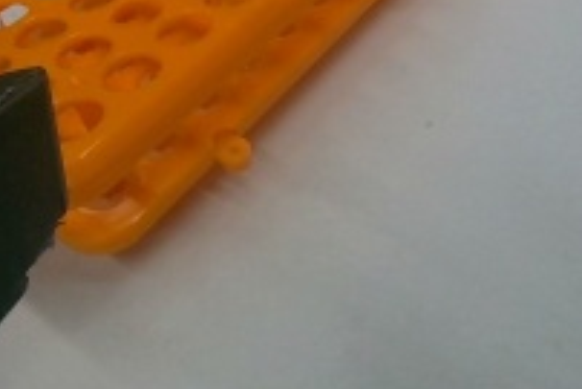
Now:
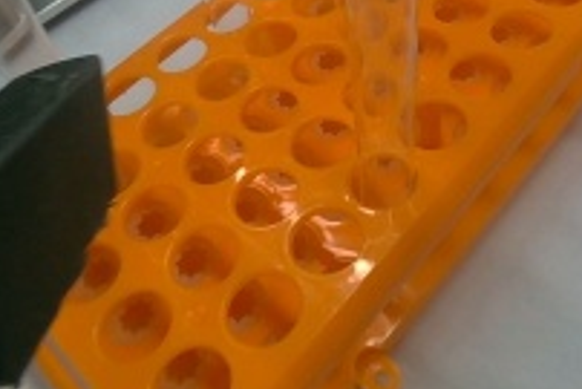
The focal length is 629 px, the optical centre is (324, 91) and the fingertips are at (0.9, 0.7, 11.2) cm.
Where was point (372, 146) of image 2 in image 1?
out of view
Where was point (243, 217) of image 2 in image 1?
[118, 27]
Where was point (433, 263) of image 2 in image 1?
[277, 69]
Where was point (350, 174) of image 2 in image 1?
out of view
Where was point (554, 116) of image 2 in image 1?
out of view
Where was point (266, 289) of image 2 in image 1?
[136, 61]
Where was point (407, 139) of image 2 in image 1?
out of view
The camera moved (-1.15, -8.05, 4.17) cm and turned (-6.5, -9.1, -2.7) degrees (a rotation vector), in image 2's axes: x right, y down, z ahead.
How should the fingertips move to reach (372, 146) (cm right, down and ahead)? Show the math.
Same point in image 1: out of view, so can't triangulate
Depth by eye ≈ 16.6 cm
Right of the camera = (x - centre x) * depth / focal length = (372 - 324) * 16.6 / 629 = 1.3 cm
Down from the camera = (y - centre y) * depth / focal length = (146 - 91) * 16.6 / 629 = 1.5 cm
Offset = (right, down, depth) - fingertips = (1.3, 1.5, 16.6) - (0.9, 0.7, 11.2) = (0.4, 0.8, 5.4) cm
Would the fingertips close on that exact spot? no
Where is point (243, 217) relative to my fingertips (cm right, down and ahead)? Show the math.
Same point in image 1: (118, 27)
Lens distortion: small
With the camera's turn undone = (118, 27) rotated by (6.5, 9.1, 2.7) degrees = (226, -50)
Shift in y = -50 - 217 = -267 px
Pixels from centre = -50 - 91 = -141 px
Depth = (focal length * move down - pixels from centre * move ahead) / shift = (629 * (-8.05) - (-141) * 4.17) / (-267) = (-5063.45 - (-587.97)) / (-267) = -4475.48 / (-267) = 16.8 cm
Right of the camera = (x - centre x) * depth / focal length = (243 - 324) * 16.8 / 629 = -2.2 cm
Down from the camera = (y - centre y) * depth / focal length = (217 - 91) * 16.8 / 629 = 3.4 cm
Offset = (right, down, depth) - fingertips = (-2.2, 3.4, 16.8) - (0.9, 0.7, 11.2) = (-3.1, 2.7, 5.6) cm
Would the fingertips close on that exact spot? no
